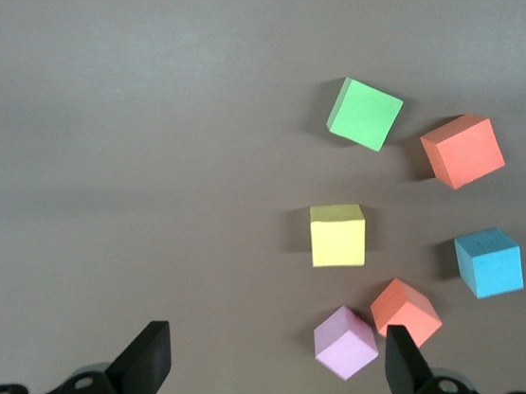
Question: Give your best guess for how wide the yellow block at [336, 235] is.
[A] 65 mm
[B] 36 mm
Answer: A

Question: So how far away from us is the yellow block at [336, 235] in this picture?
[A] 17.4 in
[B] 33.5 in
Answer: A

